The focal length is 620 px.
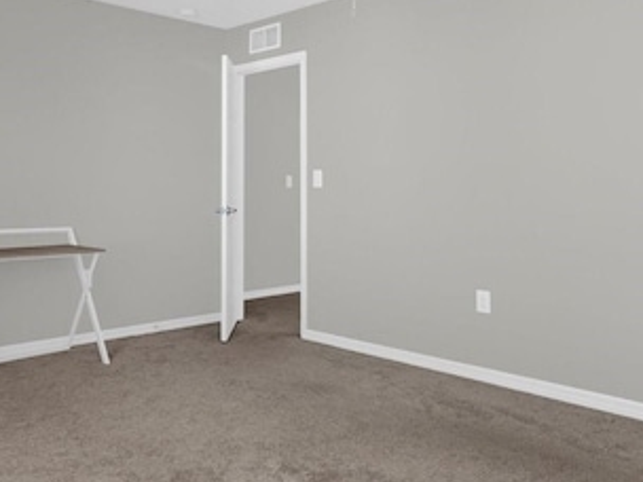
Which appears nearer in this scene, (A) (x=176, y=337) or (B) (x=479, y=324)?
(B) (x=479, y=324)

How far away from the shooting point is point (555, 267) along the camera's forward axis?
3.43m

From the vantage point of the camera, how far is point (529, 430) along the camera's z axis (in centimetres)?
297

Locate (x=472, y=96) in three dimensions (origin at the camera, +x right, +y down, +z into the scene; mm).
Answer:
(841, -836, 3686)

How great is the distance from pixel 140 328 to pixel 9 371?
3.72 feet

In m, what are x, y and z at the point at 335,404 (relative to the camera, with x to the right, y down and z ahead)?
(0.05, 0.82, 3.19)

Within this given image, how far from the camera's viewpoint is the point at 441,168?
3838mm

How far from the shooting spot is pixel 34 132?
3.85m

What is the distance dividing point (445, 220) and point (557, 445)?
144 cm

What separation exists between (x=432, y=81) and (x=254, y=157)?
2.76 metres

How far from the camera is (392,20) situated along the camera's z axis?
4.00 metres

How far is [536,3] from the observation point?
3431mm

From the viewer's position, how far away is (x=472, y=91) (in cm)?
368

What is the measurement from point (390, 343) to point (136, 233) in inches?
77.7

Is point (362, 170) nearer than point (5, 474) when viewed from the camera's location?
No

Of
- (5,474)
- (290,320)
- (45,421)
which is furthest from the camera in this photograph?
(290,320)

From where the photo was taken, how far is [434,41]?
3816 mm

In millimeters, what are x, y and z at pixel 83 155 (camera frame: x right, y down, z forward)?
(-1673, -601, 4134)

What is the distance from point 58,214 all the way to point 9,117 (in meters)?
0.71

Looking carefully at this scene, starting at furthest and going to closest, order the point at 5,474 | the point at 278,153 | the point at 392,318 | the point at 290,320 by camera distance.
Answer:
the point at 278,153 → the point at 290,320 → the point at 392,318 → the point at 5,474

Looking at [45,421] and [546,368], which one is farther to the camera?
[546,368]

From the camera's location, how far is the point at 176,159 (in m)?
4.69

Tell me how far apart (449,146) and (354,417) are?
67.2 inches
